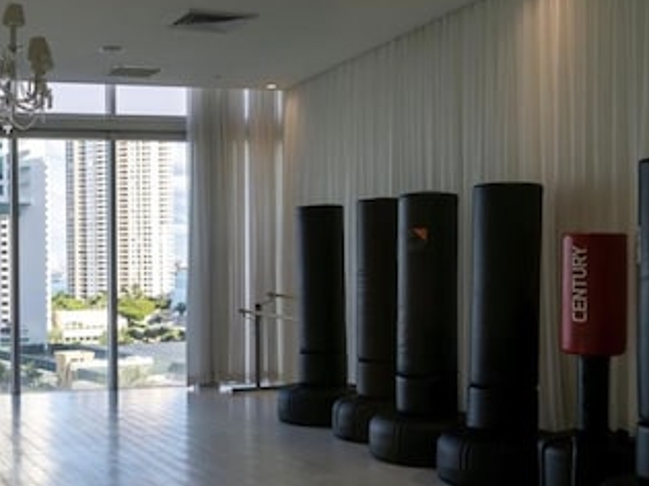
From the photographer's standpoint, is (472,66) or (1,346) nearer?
(472,66)

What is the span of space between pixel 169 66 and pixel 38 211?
2607 millimetres

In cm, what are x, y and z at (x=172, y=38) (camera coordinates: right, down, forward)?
(-128, -172, 803)

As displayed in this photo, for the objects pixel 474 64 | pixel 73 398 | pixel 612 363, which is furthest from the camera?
pixel 73 398

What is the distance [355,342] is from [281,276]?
219cm

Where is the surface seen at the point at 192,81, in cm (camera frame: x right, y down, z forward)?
(-138, -168, 996)

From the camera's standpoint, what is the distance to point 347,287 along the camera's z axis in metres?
9.61

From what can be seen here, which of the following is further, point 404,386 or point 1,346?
point 1,346

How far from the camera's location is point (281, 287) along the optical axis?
10929 millimetres

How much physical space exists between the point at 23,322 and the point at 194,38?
13.9 ft

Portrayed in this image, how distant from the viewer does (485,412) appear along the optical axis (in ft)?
20.3

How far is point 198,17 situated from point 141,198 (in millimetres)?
4025

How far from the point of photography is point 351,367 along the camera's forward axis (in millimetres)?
9707

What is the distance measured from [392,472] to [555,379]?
4.24 ft

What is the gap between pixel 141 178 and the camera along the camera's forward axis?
11.1 m

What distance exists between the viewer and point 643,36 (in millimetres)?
6046

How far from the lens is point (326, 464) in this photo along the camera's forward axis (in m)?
6.72

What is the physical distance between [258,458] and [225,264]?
15.0 ft

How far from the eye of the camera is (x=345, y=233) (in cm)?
945

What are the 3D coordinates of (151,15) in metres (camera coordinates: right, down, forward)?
(-1.32, -1.74, 7.29)

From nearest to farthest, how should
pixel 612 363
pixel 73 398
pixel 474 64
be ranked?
pixel 612 363
pixel 474 64
pixel 73 398

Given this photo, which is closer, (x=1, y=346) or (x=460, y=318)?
(x=460, y=318)

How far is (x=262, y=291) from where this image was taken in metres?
11.1
